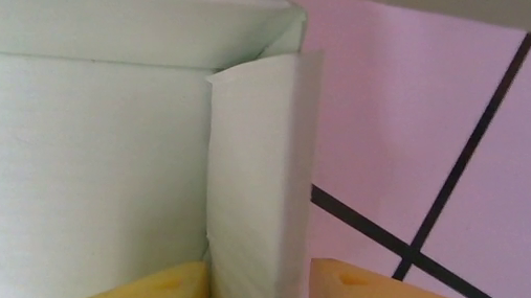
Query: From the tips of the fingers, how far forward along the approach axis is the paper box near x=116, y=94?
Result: 1.5 centimeters along the approach axis.
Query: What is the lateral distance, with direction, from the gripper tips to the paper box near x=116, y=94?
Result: Estimate: 3.1 centimeters to the left.
